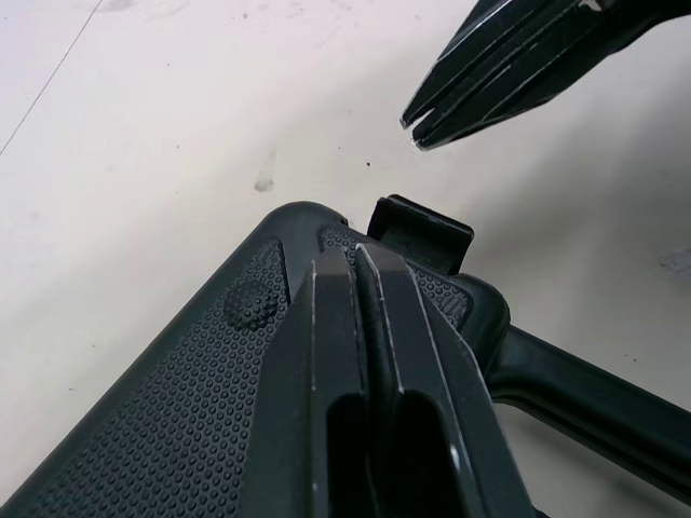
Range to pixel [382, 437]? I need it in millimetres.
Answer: 60 millimetres.
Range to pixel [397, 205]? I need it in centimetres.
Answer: 13.0 centimetres.
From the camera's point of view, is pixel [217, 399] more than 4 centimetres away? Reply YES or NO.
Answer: YES.
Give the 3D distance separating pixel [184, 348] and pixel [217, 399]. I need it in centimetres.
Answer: 1.6 centimetres.
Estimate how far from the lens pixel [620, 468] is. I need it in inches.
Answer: 4.4 inches.
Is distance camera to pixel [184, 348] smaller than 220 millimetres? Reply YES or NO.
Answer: YES.
